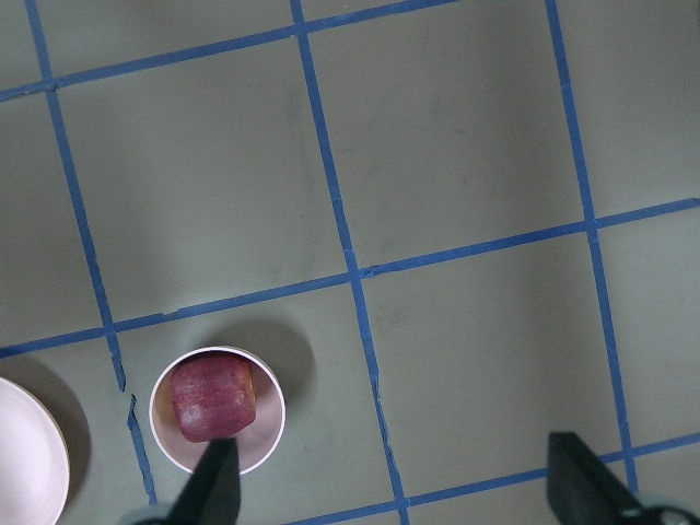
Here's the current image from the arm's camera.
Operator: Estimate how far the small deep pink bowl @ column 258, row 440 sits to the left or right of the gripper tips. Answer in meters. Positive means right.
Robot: -0.103
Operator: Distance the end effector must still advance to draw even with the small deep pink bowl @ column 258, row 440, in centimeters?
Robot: 30.6
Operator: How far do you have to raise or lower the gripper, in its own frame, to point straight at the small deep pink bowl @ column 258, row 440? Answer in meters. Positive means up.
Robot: -0.141
